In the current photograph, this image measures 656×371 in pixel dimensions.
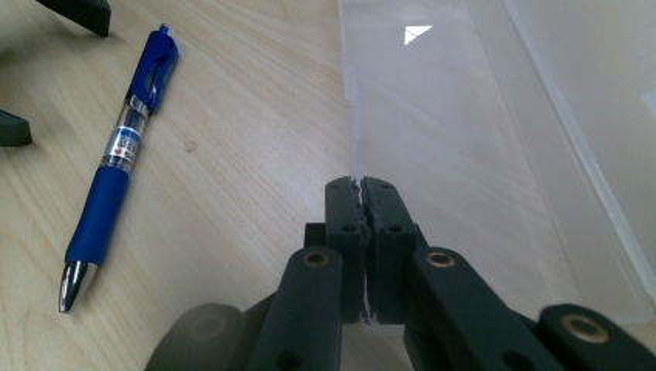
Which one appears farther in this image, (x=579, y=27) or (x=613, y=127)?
(x=579, y=27)

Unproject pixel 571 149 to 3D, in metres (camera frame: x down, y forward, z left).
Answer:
(-0.014, 0.128, -0.094)

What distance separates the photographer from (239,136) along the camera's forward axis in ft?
0.49

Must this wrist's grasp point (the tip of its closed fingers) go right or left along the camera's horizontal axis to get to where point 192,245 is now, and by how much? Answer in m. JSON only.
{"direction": "left", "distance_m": 0.059}

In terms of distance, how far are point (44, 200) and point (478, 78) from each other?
0.648 ft

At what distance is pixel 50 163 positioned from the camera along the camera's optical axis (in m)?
0.15

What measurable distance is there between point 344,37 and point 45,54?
175mm

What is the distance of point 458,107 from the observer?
0.14 metres

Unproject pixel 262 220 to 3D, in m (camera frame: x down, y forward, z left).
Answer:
(0.013, 0.127, 0.025)

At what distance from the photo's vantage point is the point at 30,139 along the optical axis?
15.8 centimetres

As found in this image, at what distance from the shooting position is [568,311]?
57 millimetres

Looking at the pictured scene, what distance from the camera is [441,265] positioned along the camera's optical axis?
0.07m

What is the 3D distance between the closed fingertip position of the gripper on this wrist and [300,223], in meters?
0.02

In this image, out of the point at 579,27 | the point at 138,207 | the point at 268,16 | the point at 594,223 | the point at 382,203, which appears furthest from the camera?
the point at 268,16

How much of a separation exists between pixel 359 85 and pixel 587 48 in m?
0.10

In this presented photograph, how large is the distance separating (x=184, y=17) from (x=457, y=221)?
190mm

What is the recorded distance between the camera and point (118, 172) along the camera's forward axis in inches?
5.31

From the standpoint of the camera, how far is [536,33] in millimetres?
161

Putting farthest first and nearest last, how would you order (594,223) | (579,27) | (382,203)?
(579,27) → (594,223) → (382,203)

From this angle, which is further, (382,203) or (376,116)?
(376,116)

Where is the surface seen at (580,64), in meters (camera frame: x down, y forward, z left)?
(-0.054, 0.149, -0.113)

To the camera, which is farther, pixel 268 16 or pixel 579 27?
pixel 268 16

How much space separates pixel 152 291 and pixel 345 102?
10.8cm

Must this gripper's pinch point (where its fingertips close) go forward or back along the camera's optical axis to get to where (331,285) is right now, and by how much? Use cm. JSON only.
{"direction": "back", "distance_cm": 5.1}

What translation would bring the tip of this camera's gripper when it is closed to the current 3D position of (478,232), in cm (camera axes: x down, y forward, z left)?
(1.0, 0.4, -4.4)

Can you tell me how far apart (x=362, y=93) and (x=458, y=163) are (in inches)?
2.10

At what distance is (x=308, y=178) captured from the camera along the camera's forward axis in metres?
0.13
